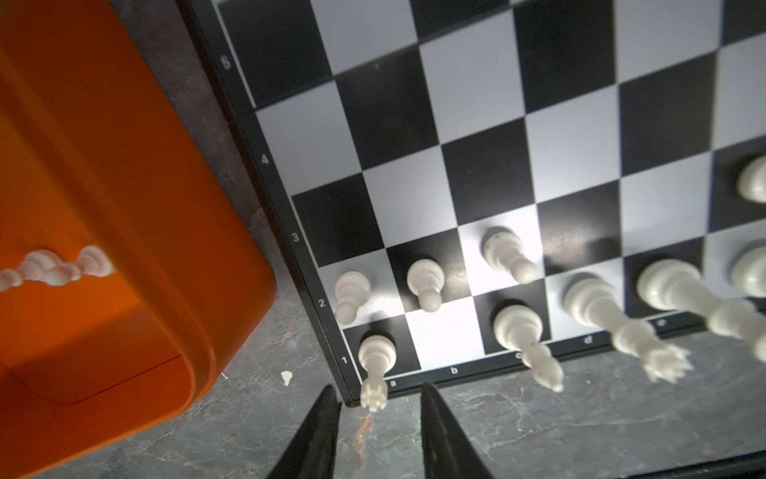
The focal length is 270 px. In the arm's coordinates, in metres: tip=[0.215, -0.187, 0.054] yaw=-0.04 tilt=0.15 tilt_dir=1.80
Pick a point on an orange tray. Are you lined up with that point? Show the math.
Orange tray: pixel (115, 348)
Going straight down, the gripper lands at: (380, 335)
Offset right in the picture ≈ -0.155 m
Offset up in the picture ≈ -0.026 m
Picture right, in the arm's axes = (cos(yaw), sin(yaw)) = (cos(-0.04), sin(-0.04)) = (0.999, -0.040)
Picture up, in the arm's axes = (-sin(yaw), cos(yaw)) = (0.040, 0.999)
Move = offset right * picture right + offset up * picture up = -0.155 * (0.999, -0.040) + (-0.026) * (0.040, 0.999) = (-0.156, -0.020) m
Goal = tip + move = (0.215, -0.187) + (-0.156, -0.020) = (0.059, -0.207) m
Length of the move = sqrt((-0.156)^2 + (-0.020)^2) = 0.157 m
Lined up (within 0.02 m)? 0.157 >= 0.02, so no
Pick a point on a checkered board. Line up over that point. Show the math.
Checkered board: pixel (432, 122)
Going straight down, the gripper lands at: (380, 335)
Offset right in the picture ≈ 0.020 m
Offset up in the picture ≈ 0.087 m
Picture right, in the arm's axes = (cos(yaw), sin(yaw)) = (cos(-0.04), sin(-0.04)) = (0.999, -0.040)
Picture up, in the arm's axes = (-sin(yaw), cos(yaw)) = (0.040, 0.999)
Move = offset right * picture right + offset up * picture up = 0.020 * (0.999, -0.040) + 0.087 * (0.040, 0.999) = (0.023, 0.086) m
Goal = tip + move = (0.215, -0.187) + (0.023, 0.086) = (0.238, -0.101) m
Length of the move = sqrt(0.023^2 + 0.086^2) = 0.089 m
Lined up to begin with (within 0.02 m)? 0.089 >= 0.02, so no
